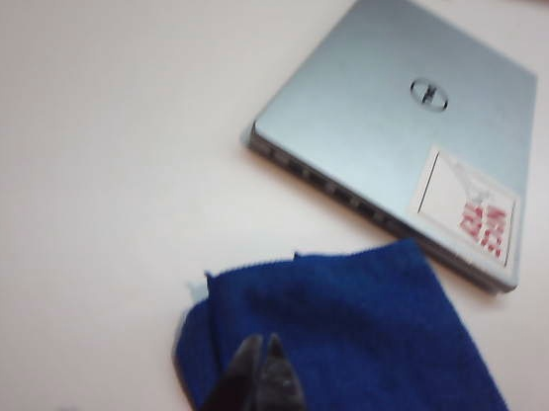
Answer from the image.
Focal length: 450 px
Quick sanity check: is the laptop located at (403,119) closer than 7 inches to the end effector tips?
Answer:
no
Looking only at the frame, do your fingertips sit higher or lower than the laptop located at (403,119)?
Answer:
lower
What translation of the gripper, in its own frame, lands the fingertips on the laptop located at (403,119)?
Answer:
3.6 inches to the right, then 2.8 inches down, then 12.2 inches forward
